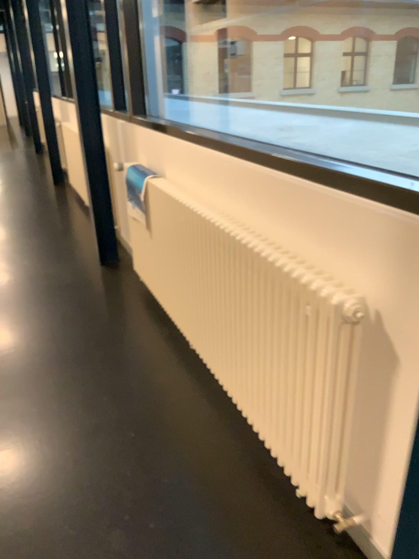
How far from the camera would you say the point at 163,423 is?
1.99 metres

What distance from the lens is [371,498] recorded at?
1.38 m

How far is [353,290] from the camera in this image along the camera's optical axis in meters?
1.23

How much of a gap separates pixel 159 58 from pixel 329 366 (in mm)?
2588

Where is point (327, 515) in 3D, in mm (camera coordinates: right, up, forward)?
(352, -717, 1391)

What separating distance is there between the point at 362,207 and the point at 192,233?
1042mm

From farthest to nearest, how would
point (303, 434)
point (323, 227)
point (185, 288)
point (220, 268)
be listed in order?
point (185, 288)
point (220, 268)
point (303, 434)
point (323, 227)

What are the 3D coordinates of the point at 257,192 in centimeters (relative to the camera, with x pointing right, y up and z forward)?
(17, 29, 168)

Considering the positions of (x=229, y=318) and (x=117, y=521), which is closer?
(x=117, y=521)

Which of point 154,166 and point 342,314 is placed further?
point 154,166

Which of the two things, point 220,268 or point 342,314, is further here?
point 220,268

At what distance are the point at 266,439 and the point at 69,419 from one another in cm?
86

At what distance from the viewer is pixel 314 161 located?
56.3 inches

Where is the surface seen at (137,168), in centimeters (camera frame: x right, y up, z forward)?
(-46, 68, 302)

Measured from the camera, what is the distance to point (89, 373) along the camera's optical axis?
92.3 inches

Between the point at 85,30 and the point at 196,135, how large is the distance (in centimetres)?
151

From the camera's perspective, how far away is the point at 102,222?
3.66m

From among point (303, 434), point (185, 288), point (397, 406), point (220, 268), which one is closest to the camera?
point (397, 406)

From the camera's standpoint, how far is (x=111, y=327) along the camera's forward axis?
9.07 feet

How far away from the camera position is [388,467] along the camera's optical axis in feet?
3.69

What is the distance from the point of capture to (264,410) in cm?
170

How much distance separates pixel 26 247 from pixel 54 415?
2.43 metres

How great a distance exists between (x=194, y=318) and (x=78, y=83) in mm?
1977
